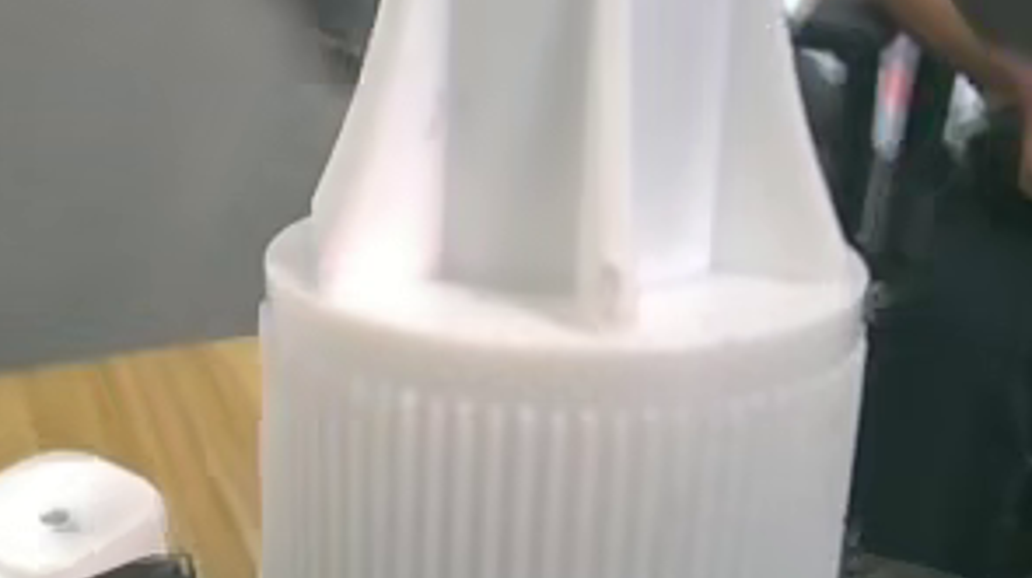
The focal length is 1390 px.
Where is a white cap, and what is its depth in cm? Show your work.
Pixel: (564, 299)
Edges: (318, 206), (832, 213)
Size in the image = √((832 − 318)² + (213 − 206)²) = 514 px
Actual size ≈ 2.3 cm
Distance = focal length × actual size ÷ size in the image = 1390 × 2.3 ÷ 514 = 6.2 cm
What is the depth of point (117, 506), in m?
0.404
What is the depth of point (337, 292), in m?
0.060
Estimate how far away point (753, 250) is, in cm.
6.0
